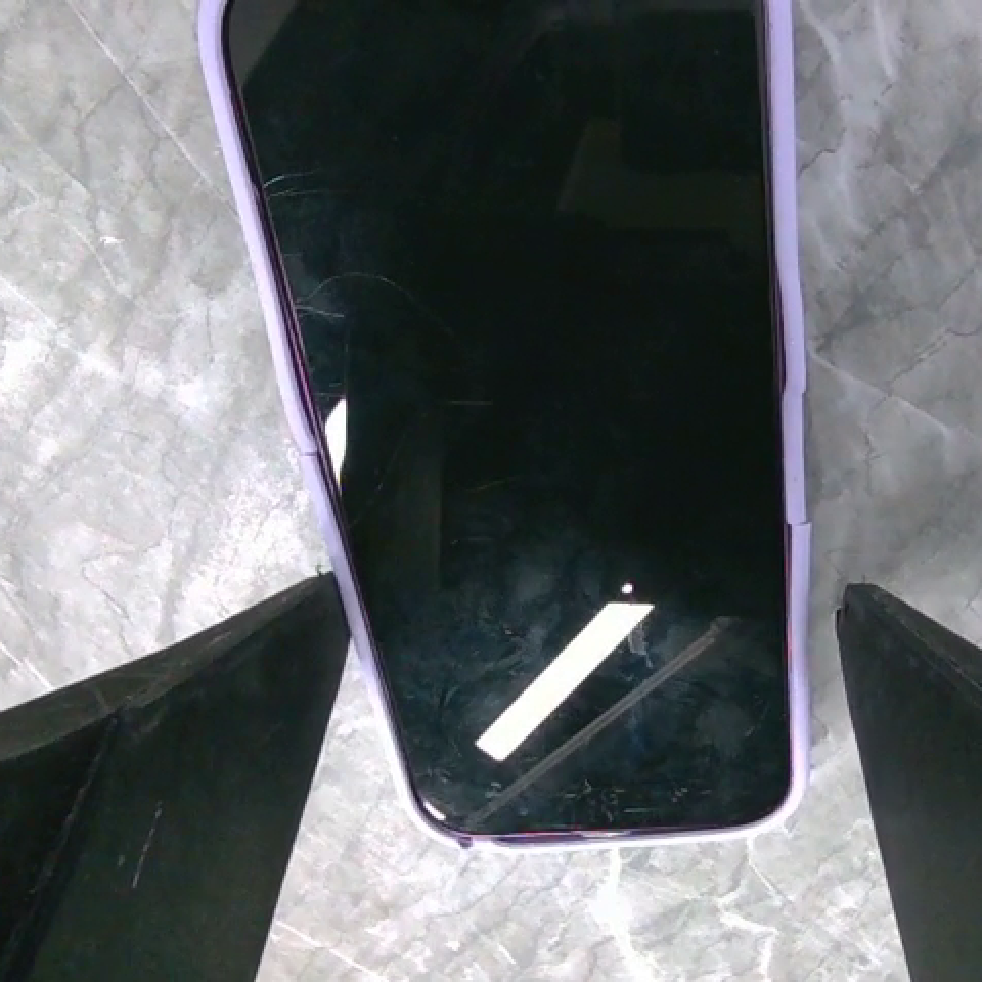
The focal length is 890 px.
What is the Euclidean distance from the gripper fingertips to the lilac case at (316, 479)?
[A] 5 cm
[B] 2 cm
[A] 5 cm

